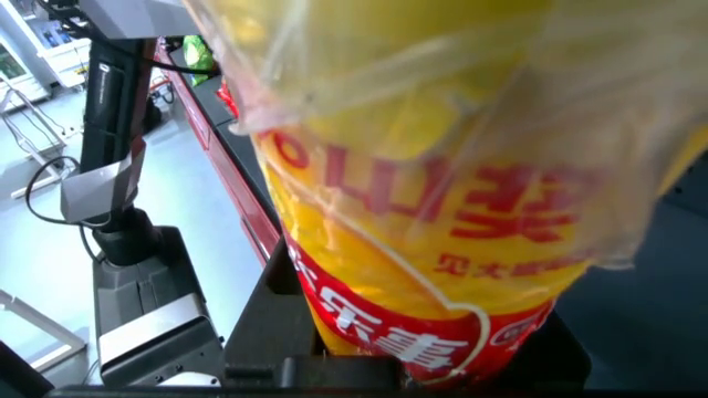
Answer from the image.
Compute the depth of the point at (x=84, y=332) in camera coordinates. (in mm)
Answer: 1536 millimeters
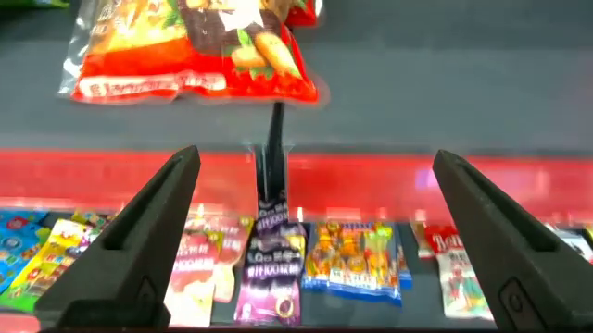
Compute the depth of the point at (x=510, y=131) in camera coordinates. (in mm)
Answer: 179 millimeters
